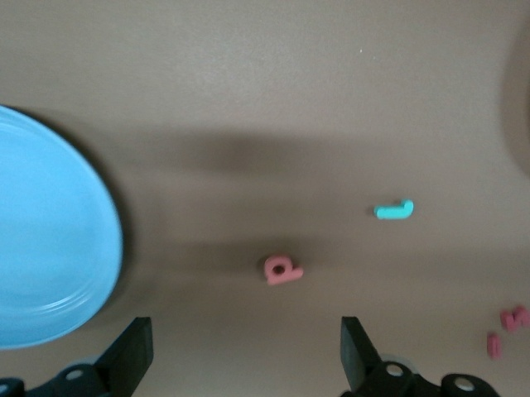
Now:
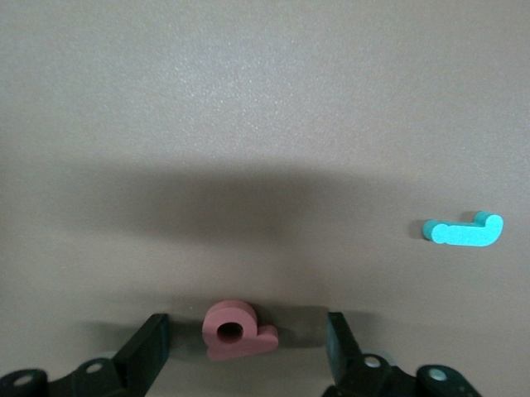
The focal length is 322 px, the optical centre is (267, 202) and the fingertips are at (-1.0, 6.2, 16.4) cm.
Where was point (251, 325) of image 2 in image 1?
[289, 265]
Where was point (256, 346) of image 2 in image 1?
[292, 276]
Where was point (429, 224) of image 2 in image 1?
[376, 208]
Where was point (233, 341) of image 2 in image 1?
[280, 274]
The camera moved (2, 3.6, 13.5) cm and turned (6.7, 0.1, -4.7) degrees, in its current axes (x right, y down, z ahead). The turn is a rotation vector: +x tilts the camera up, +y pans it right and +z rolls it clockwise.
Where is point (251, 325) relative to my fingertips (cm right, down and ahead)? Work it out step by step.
In image 1: (289, 265)
Lens distortion: small
With the camera's turn undone = (289, 265) rotated by (-6.7, -0.1, 4.7) degrees = (282, 307)
Shift in x = 282 - 251 = 31 px
Pixels from centre = 282 - 267 = 15 px
Depth = (focal length · move right - pixels from centre · move ahead) / shift = (322 · 2 - 15 · 13.5) / 31 = (644 - 202.5) / 31 = 441.5 / 31 = 14.2 cm
Right of the camera = (x - centre x) · depth / focal length = (251 - 267) · 14.2 / 322 = -0.7 cm
Down from the camera = (y - centre y) · depth / focal length = (325 - 202) · 14.2 / 322 = 5.4 cm
From the fingertips = (right, down, depth) - fingertips = (-0.7, 5.4, 14.2) - (-1.0, 6.2, 16.4) = (0.3, -0.8, -2.2) cm
Would closing now pinch that exact spot? yes
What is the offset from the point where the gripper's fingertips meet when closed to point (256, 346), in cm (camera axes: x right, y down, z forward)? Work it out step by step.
In image 1: (292, 276)
Lens distortion: small, but the shift is too small to rely on once the turn is undone
Estimated depth ≈ 14.5 cm
Right of the camera = (x - centre x) · depth / focal length = (256 - 267) · 14.5 / 322 = -0.5 cm
Down from the camera = (y - centre y) · depth / focal length = (346 - 202) · 14.5 / 322 = 6.5 cm
From the fingertips = (right, down, depth) - fingertips = (-0.5, 6.5, 14.5) - (-1.0, 6.2, 16.4) = (0.5, 0.3, -1.9) cm
Would closing now pinch that exact spot? yes
